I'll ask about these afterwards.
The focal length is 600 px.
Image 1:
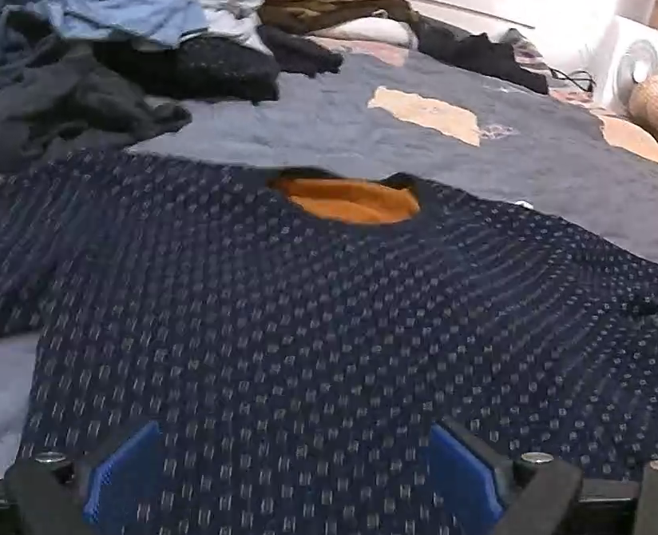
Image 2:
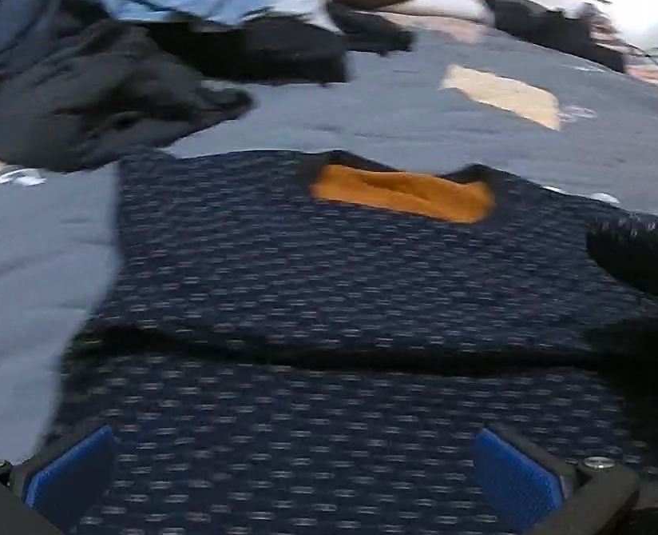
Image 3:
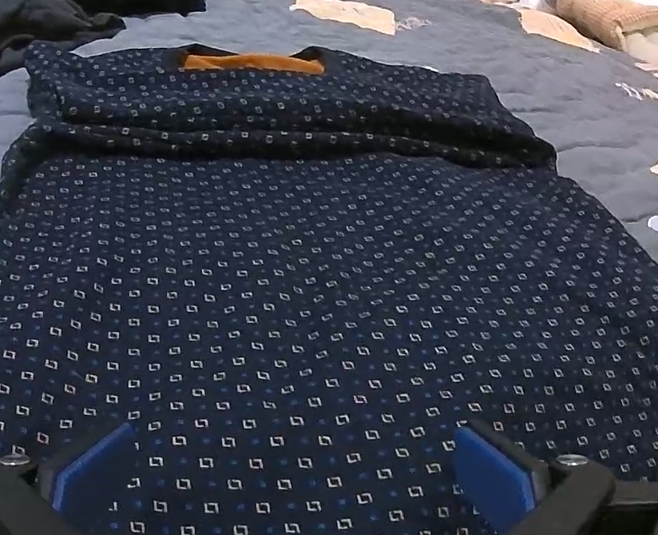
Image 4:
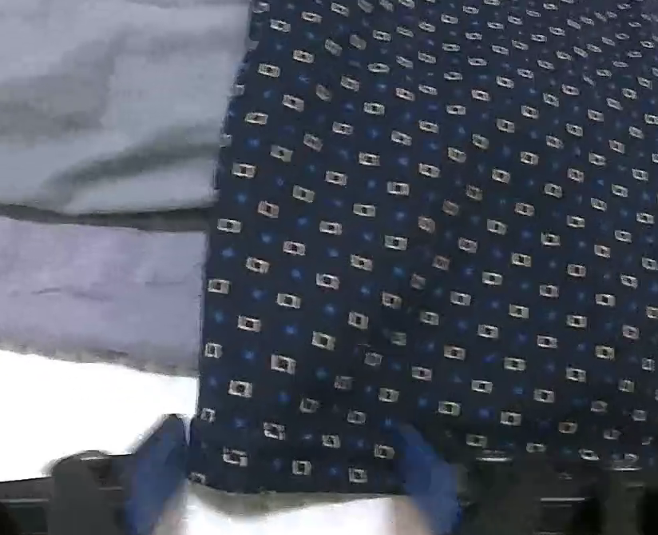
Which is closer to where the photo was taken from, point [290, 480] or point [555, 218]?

point [290, 480]

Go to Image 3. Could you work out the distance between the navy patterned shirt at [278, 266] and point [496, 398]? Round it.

roughly 13 cm

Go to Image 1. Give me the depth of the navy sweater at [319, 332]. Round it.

roughly 34 cm

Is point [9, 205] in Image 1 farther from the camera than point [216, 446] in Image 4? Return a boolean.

true

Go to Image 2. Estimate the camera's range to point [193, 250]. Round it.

roughly 36 cm

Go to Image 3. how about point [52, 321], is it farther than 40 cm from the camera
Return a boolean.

false

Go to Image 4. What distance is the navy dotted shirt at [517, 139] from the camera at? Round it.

roughly 19 cm

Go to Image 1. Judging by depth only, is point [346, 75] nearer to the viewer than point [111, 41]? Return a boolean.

false

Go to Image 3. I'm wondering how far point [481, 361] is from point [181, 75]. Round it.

roughly 36 cm

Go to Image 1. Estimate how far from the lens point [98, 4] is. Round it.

roughly 72 cm

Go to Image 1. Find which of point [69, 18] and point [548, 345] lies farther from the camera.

point [69, 18]

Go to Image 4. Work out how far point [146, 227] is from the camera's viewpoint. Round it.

roughly 19 cm

